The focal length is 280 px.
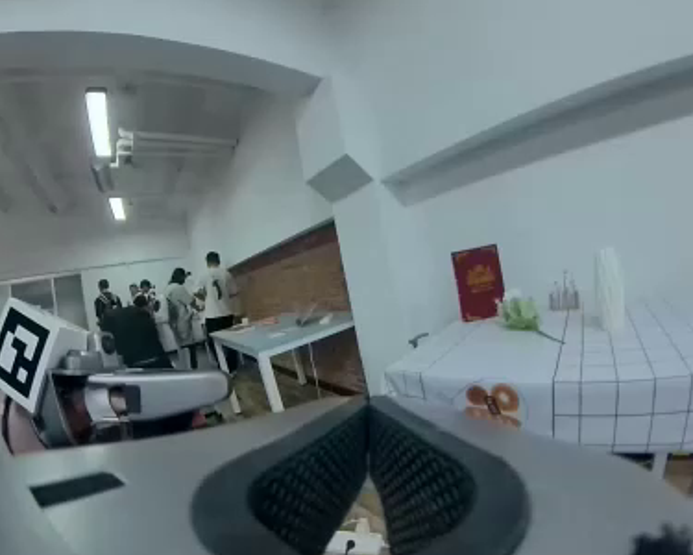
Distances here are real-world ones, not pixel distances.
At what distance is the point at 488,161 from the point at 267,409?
244.2 centimetres

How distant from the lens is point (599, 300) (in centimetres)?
53.5

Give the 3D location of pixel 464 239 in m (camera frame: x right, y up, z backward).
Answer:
(0.558, 0.176, -1.234)

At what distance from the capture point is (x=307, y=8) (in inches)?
52.54

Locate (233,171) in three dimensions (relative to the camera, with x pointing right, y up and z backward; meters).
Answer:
(-1.383, 1.265, -3.147)

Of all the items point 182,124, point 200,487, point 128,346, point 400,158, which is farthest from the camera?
point 182,124

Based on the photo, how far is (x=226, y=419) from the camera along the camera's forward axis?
2191mm

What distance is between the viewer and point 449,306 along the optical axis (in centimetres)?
135.7

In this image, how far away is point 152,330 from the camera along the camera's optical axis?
2047mm

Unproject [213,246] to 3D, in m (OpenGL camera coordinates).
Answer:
(-2.086, 0.455, -4.177)

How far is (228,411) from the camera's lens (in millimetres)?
2302

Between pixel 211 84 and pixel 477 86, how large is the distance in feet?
8.232

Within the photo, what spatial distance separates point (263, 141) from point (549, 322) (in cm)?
267.8

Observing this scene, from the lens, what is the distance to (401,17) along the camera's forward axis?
1072 mm

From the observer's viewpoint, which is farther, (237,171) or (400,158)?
(237,171)

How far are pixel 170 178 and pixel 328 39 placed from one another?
371.1 cm

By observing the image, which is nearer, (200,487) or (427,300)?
(200,487)

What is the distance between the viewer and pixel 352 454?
3.91 inches

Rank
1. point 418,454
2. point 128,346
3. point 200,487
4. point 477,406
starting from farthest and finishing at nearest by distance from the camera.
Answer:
point 128,346, point 477,406, point 418,454, point 200,487

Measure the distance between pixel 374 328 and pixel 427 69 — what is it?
1.361 metres

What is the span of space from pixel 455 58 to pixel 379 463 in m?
1.383

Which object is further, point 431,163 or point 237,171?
point 237,171

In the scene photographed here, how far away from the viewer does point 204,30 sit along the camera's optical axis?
3.217 feet
